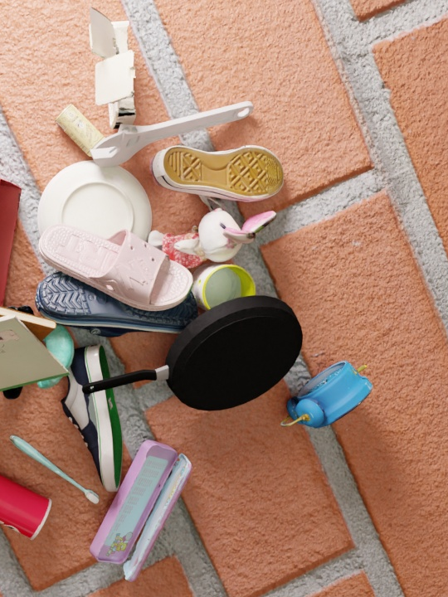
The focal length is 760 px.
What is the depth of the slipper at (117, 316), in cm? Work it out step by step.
Edge pixels: (35, 292), (195, 318)
Real size across the line of sight ~ 25.1 cm
Size in the image = sqrt((195 - 35)**2 + (318 - 292)**2) = 162 px
Depth = focal length * real size / size in the image = 760 * 25.1 / 162 = 117.8 cm
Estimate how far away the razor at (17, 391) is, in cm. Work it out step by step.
Edge pixels: (21, 305), (14, 399)
Real size across the line of sight ~ 14.7 cm
Size in the image = sqrt((21 - 14)**2 + (399 - 305)**2) = 94 px
Depth = focal length * real size / size in the image = 760 * 14.7 / 94 = 118.9 cm
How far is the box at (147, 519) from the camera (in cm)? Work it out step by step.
Edge pixels: (171, 447), (111, 563)
Real size across the line of sight ~ 21.0 cm
Size in the image = sqrt((171 - 111)**2 + (563 - 447)**2) = 131 px
Depth = focal length * real size / size in the image = 760 * 21.0 / 131 = 121.8 cm
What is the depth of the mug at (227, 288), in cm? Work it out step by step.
Edge pixels: (192, 294), (250, 275)
Real size across the line of sight ~ 9.6 cm
Size in the image = sqrt((250 - 192)**2 + (294 - 275)**2) = 61 px
Depth = focal length * real size / size in the image = 760 * 9.6 / 61 = 119.6 cm
